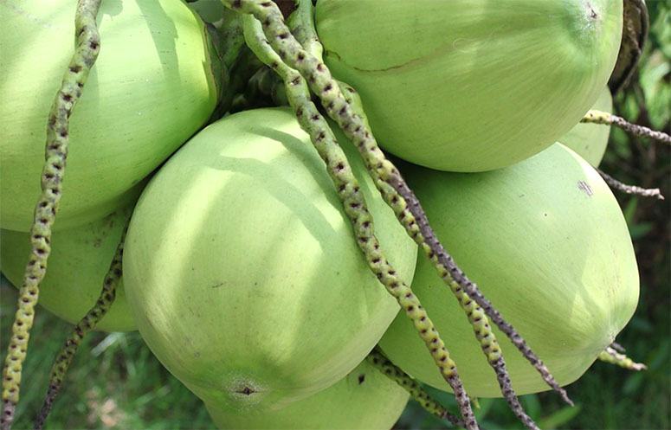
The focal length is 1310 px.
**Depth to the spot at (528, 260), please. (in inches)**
Estimated at 35in.

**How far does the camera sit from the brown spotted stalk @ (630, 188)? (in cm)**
About 97cm from the camera.

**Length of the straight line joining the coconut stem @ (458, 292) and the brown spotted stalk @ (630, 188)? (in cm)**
It comes to 23cm.

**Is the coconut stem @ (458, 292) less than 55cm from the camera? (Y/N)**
N

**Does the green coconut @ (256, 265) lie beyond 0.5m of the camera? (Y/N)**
Y

